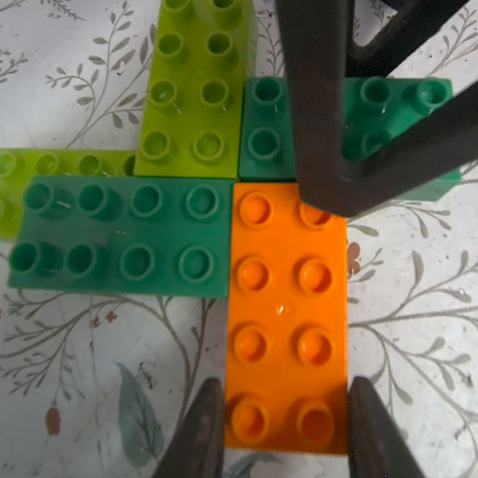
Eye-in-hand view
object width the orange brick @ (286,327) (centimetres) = 2.8
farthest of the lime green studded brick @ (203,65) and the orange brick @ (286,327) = lime green studded brick
